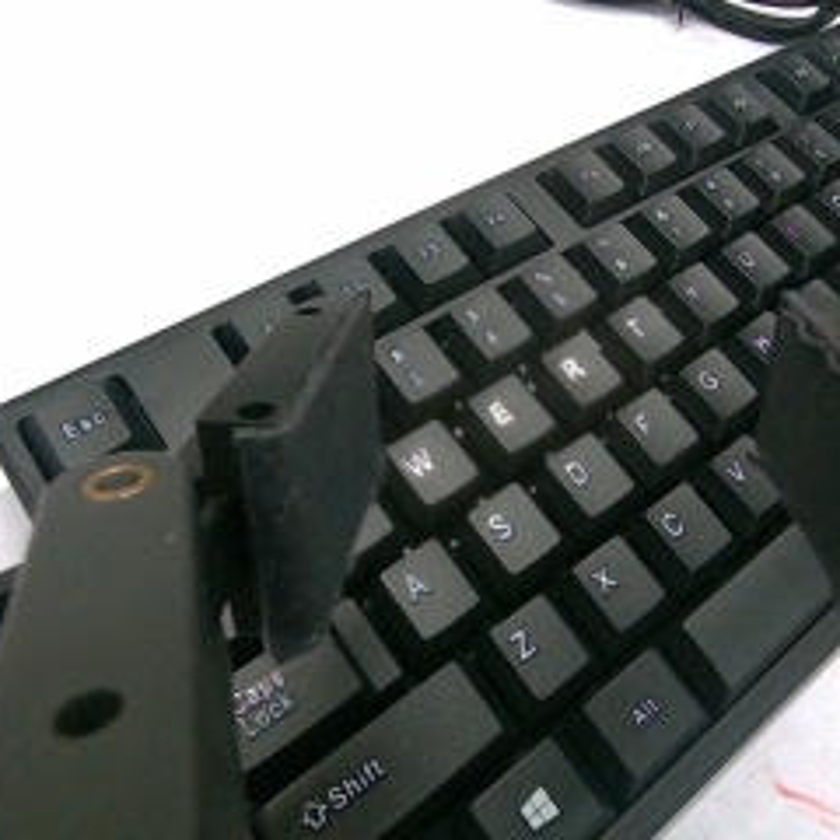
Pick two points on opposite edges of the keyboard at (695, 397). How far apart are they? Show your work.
True size: about 13.4 cm
Endpoints: (578, 142), (819, 667)
Size in pixels = sqrt((819 - 578)^2 + (667 - 142)^2) = 578 px
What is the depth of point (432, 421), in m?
0.145
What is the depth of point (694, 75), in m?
0.250
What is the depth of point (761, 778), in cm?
14.4
